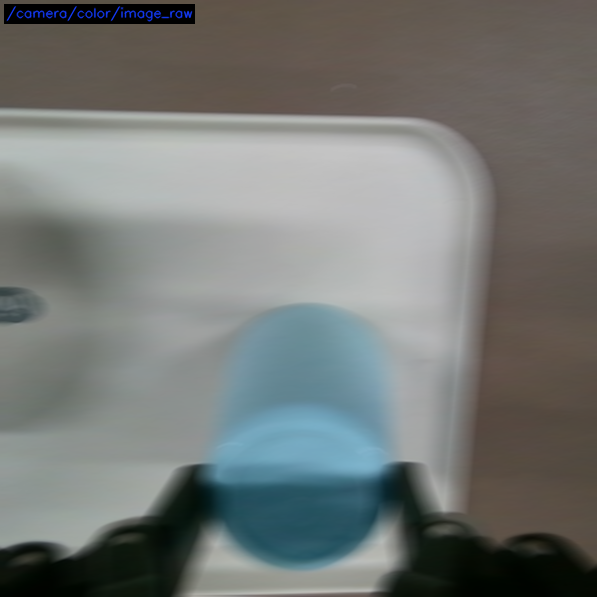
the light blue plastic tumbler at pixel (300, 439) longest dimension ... 10.0cm
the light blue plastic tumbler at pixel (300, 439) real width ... 5.4cm
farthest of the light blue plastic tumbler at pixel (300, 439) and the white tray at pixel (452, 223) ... The white tray
